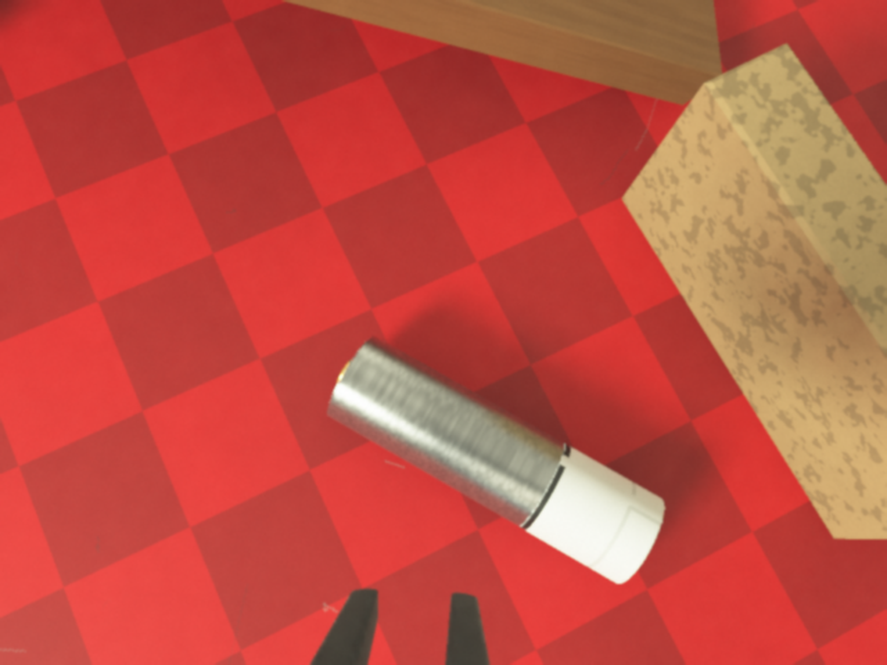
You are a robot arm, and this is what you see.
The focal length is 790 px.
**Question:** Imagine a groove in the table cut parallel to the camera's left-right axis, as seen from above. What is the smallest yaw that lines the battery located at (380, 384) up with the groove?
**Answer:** Approx. 29 deg.

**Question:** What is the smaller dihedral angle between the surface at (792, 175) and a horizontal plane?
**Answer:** Approx. 0 deg.

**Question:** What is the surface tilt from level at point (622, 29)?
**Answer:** Approx. 21 deg.

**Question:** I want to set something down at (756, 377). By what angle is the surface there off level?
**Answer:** Approx. 90 deg.

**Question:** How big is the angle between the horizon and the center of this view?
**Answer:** Approx. 75 deg.

